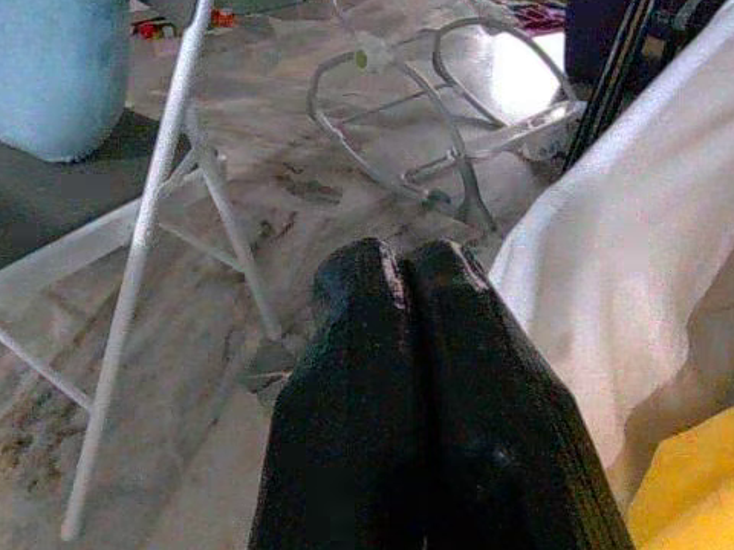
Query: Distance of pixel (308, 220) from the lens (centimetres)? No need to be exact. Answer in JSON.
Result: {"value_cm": 130}
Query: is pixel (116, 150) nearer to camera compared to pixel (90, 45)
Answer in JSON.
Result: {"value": false}
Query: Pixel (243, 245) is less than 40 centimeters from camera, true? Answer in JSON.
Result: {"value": false}
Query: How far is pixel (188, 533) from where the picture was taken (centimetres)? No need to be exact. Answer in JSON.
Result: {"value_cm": 82}
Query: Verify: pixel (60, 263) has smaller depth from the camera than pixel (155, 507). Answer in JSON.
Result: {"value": true}
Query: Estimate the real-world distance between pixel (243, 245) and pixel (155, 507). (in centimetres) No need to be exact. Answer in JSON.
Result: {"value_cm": 37}
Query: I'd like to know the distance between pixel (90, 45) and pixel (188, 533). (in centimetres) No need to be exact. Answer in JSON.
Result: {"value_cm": 61}
